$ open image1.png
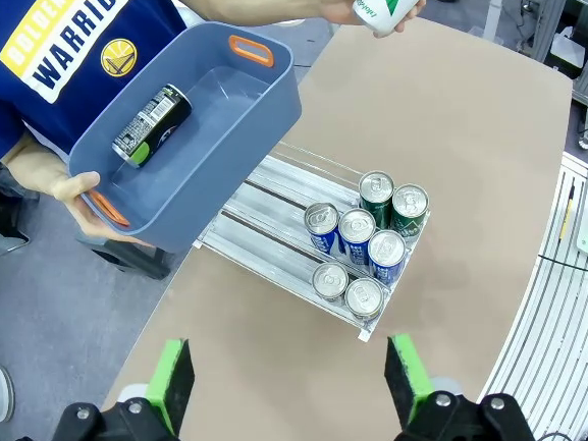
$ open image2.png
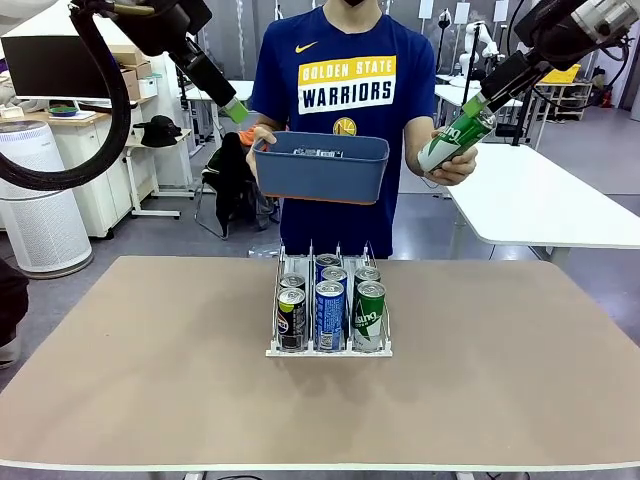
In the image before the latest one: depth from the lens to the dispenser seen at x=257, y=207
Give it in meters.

0.701 m

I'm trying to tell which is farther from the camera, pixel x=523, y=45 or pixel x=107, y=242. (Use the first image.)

pixel x=523, y=45

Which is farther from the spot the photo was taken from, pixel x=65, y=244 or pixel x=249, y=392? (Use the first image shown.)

pixel x=65, y=244

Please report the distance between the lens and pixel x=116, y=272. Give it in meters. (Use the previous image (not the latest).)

1.757 m

